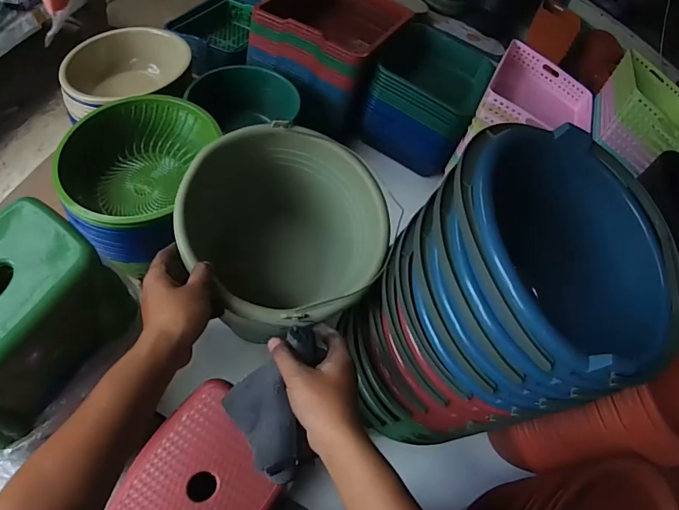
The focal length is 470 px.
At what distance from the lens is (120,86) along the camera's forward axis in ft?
3.459

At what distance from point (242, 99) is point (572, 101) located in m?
0.915

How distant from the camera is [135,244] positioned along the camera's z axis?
75.9 centimetres

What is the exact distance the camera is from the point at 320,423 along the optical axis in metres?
0.385

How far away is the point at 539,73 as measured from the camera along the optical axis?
3.770ft

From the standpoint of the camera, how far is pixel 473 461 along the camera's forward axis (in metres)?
0.914

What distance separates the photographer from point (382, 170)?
1.297 metres

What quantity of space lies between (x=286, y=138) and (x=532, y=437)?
614mm

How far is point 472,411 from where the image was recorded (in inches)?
19.27

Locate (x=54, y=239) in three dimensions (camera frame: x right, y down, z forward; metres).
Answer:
(-0.301, -0.023, 0.428)

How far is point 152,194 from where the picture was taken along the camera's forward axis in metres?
0.859

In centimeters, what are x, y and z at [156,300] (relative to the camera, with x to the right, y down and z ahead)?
(-17.4, 4.2, 41.7)

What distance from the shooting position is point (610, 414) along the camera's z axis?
533 mm

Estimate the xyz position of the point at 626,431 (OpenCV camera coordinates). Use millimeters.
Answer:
(408, 219, 516)
